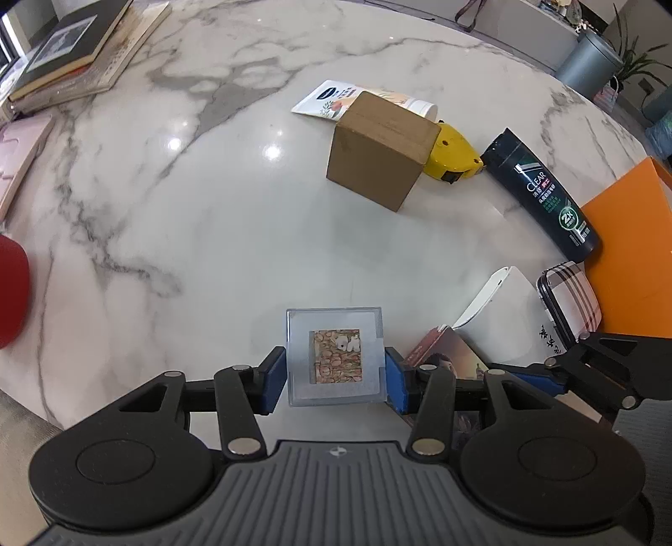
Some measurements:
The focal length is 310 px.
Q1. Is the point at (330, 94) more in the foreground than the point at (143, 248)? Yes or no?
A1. No.

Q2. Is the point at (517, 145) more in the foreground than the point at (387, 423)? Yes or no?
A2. No.

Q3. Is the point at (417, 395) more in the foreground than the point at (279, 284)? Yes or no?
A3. Yes.

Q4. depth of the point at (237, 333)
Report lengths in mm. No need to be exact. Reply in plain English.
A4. The point at (237, 333) is at a depth of 184 millimeters.

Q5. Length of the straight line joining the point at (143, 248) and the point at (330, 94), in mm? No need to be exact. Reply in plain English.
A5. In the real scene, the point at (143, 248) and the point at (330, 94) are separated by 195 millimeters, point to point.

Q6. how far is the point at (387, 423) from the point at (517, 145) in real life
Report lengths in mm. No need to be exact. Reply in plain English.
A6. Measured in 3D, the distance from the point at (517, 145) to the point at (387, 423) is 247 millimeters.

